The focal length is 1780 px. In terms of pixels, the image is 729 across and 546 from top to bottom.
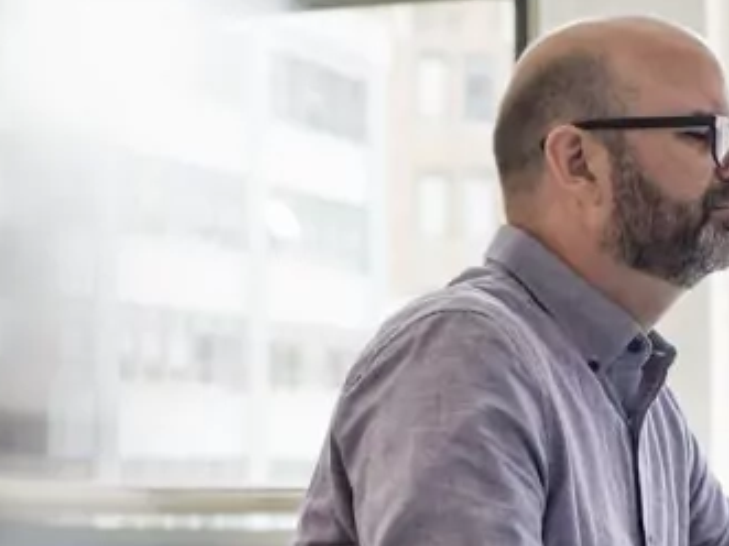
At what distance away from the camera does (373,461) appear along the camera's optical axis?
4.48 ft

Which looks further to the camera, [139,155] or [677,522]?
[677,522]

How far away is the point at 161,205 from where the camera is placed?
1392 millimetres

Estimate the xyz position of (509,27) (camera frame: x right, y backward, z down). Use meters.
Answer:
(0.22, -2.72, -0.37)

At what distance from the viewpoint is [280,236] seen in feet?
9.30

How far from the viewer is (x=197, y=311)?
2.09 metres

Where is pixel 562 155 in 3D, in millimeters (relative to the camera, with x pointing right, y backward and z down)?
(193, -1733, -115)

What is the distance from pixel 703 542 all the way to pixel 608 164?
1.43ft

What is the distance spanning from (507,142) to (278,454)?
3.53 feet

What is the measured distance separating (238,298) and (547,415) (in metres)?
1.26

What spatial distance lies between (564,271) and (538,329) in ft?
0.31

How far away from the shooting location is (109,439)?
115 cm

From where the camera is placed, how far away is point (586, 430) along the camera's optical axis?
1.52 meters

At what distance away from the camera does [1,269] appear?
111 cm

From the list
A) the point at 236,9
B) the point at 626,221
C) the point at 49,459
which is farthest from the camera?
the point at 236,9

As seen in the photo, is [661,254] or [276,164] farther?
[276,164]

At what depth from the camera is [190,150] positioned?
149 centimetres

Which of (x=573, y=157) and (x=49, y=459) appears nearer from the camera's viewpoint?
(x=49, y=459)

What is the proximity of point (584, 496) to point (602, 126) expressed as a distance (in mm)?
425

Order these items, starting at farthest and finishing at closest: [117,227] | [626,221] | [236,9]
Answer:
[236,9], [626,221], [117,227]

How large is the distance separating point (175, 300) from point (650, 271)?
510 mm

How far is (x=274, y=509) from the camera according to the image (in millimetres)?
2708

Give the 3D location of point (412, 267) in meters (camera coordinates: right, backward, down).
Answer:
(0.08, -2.77, -0.01)
